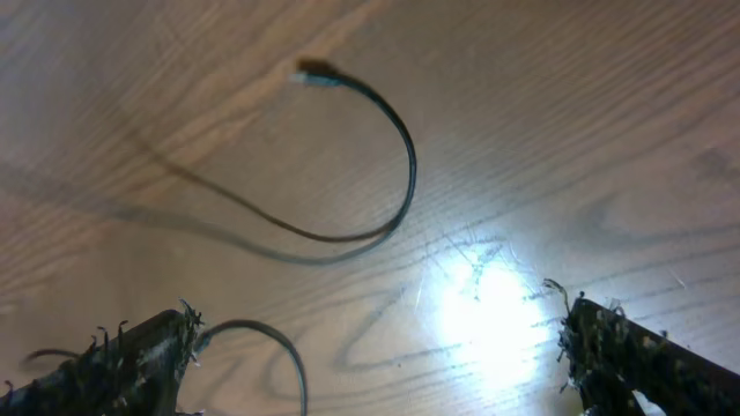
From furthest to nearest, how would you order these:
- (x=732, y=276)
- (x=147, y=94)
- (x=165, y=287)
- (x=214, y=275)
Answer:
(x=165, y=287) → (x=214, y=275) → (x=147, y=94) → (x=732, y=276)

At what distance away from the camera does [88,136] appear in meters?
0.362

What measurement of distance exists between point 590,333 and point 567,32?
0.676ft

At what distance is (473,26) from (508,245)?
0.150 m

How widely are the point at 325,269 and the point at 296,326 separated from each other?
0.227 ft

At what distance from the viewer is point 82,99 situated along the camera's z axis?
35.2 cm

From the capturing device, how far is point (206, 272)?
0.362 metres

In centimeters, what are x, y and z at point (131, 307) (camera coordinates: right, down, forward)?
(-25.9, 11.2, 41.0)

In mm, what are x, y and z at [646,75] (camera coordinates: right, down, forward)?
(164, -77, 217)

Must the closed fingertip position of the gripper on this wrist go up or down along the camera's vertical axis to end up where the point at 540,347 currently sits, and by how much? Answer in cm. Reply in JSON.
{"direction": "down", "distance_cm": 7.1}

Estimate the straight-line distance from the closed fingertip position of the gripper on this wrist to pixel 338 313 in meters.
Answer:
0.242

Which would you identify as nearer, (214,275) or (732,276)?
(732,276)

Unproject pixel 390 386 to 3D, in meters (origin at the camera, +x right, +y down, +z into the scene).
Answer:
(0.021, 0.160, 0.332)

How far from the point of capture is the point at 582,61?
22.5cm

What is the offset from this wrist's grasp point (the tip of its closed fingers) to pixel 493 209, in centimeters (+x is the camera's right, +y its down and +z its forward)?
(9.0, -3.2, 17.0)

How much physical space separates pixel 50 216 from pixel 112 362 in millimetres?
457

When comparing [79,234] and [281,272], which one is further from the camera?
[79,234]

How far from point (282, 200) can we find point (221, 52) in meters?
0.127

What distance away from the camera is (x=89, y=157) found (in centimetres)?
36.9

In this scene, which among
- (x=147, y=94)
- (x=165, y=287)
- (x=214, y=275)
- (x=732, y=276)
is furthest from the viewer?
(x=165, y=287)

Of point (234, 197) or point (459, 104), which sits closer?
point (459, 104)

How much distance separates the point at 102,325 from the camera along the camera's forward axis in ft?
1.420

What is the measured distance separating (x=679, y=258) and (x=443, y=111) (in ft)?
0.584

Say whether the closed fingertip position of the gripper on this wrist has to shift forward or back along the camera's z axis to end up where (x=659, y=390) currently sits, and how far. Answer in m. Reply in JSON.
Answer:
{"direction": "back", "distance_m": 0.031}

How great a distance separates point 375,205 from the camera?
0.291 m

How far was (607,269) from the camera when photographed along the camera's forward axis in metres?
0.252

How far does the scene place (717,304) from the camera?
0.779ft
